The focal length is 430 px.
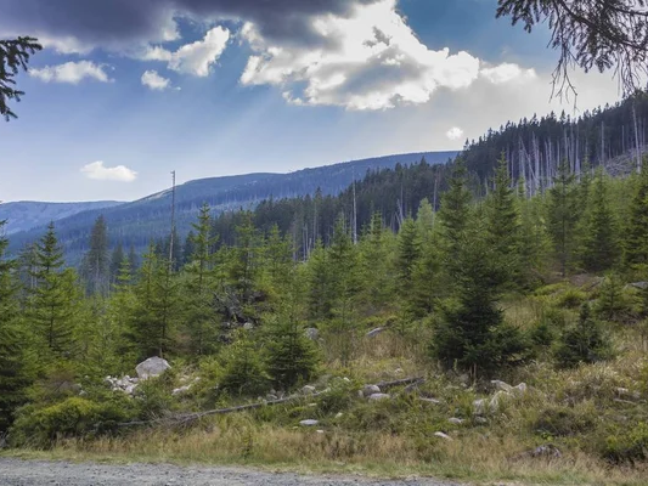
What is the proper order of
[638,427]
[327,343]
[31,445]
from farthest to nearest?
[327,343] > [31,445] > [638,427]

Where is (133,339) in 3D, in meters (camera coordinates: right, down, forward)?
(-7.25, 3.67, 16.14)

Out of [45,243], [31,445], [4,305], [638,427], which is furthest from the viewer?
[45,243]

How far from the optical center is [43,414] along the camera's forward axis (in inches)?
324

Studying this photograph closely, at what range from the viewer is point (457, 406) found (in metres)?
8.14

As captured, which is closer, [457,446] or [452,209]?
[457,446]

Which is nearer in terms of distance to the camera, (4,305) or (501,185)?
(4,305)

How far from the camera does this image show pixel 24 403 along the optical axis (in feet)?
32.5

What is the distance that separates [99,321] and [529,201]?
36988mm

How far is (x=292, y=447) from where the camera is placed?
687cm

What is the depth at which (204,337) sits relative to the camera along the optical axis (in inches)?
640

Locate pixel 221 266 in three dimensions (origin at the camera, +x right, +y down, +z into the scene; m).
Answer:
(-5.07, 1.17, 21.21)

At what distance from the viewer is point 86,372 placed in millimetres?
11577

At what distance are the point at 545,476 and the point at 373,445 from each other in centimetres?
250

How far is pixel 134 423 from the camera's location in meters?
8.45

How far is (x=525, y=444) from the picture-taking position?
22.1 ft

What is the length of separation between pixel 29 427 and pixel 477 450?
831 centimetres

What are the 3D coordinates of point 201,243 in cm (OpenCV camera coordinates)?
(-541, 3, 1882)

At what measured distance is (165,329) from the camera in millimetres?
15985

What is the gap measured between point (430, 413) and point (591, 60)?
20.1 feet

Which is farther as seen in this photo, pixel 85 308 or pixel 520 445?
pixel 85 308

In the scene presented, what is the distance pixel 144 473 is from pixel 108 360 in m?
7.38

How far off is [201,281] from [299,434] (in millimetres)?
12200
